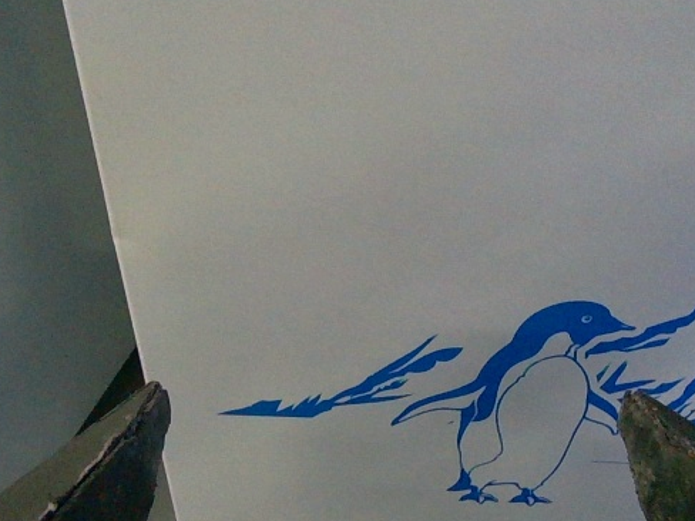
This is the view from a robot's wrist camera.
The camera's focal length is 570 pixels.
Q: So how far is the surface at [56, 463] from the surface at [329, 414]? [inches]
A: ~7.5in
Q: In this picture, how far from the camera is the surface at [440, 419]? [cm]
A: Looks like 25.5cm.
